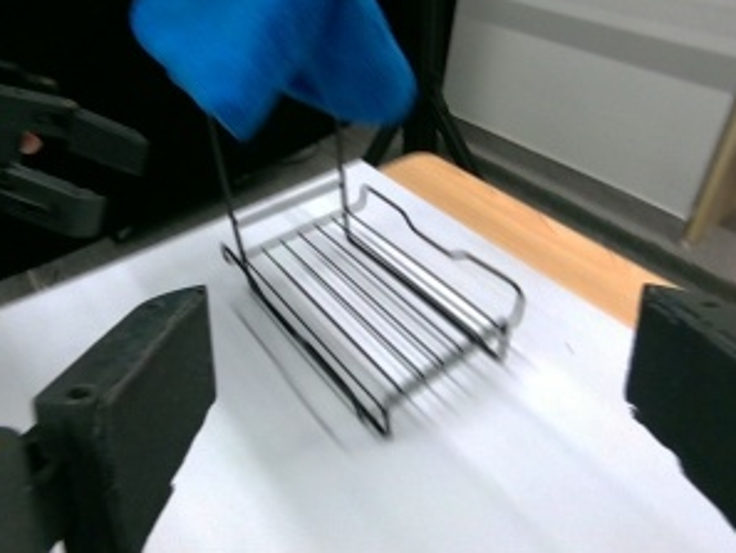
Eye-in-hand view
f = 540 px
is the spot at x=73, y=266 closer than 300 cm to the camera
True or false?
True.

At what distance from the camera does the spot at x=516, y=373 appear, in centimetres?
38.9 cm.

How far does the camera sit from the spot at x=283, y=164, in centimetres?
173.2 cm.

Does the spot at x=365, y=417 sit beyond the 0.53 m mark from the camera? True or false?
False.

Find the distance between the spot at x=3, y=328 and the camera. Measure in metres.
0.449 m.

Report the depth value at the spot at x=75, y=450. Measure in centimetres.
6.3 cm.

